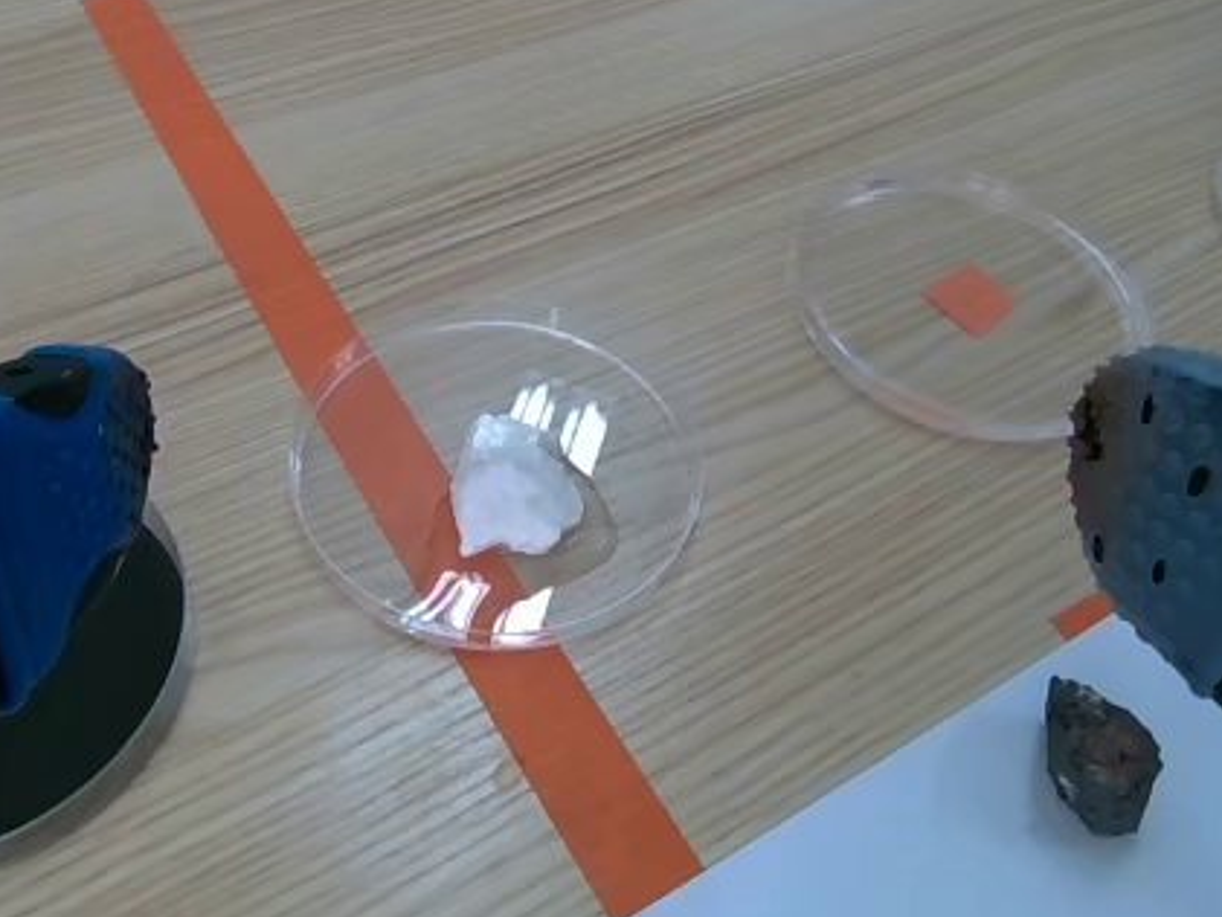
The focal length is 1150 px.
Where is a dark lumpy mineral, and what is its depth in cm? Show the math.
Location: (1098, 747)
Edges: (1102, 697), (1102, 834)
Size in pixels = 834 - 697 = 137 px
Real size ≈ 2.5 cm
Distance = focal length × real size / size in pixels = 1150 × 2.5 / 137 = 21.0 cm
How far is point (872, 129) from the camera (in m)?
0.350
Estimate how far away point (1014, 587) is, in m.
0.248
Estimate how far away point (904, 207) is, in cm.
32.7
